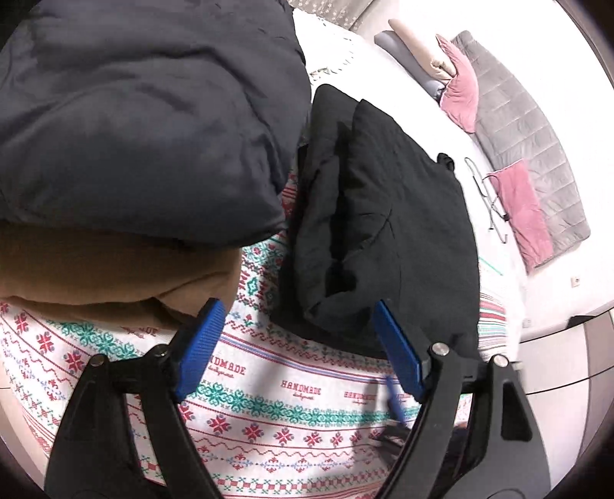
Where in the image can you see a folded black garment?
[384, 215]

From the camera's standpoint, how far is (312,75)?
37.1cm

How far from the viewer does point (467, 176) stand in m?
0.668

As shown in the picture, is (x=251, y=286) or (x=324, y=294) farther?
(x=251, y=286)

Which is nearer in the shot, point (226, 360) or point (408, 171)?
point (226, 360)

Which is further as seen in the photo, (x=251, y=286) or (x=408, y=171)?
(x=408, y=171)

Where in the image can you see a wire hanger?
[487, 200]

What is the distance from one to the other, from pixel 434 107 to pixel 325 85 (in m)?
0.970

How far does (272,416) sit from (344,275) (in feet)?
0.392

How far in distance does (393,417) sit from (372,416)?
0.111ft

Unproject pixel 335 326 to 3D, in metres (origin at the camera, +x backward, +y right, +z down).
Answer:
(-0.135, 0.022, 0.051)

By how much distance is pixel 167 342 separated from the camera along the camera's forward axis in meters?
0.127

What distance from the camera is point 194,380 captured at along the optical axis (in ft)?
0.215

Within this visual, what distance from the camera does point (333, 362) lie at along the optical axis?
18.2 centimetres

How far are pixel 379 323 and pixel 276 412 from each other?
0.377 ft

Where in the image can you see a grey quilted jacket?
(530, 154)

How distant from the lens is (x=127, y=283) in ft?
0.251

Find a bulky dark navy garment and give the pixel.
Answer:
(134,115)

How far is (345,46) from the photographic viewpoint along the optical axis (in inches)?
24.23

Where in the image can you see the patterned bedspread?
(269,403)

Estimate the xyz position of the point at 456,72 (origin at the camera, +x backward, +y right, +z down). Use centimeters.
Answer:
(-85.4, 90.4, -96.6)

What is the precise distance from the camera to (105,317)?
0.340 feet
